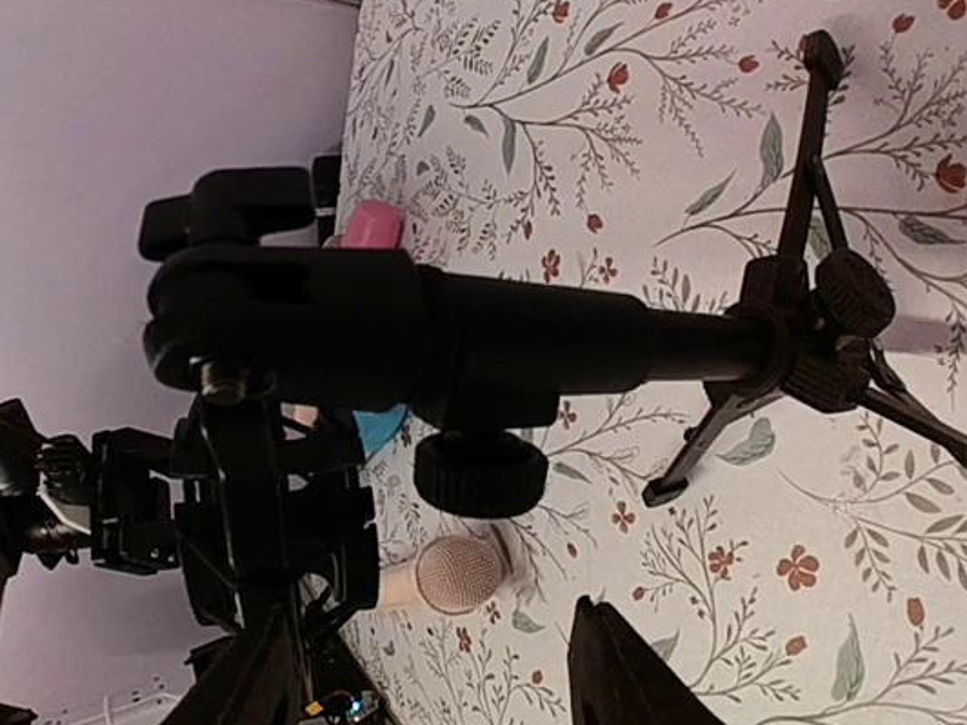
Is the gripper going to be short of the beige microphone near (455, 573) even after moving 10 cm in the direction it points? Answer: Yes
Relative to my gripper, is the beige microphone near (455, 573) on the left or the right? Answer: Right
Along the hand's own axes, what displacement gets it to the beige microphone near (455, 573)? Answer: Right 1.6 cm, then down 17.3 cm, then forward 16.8 cm
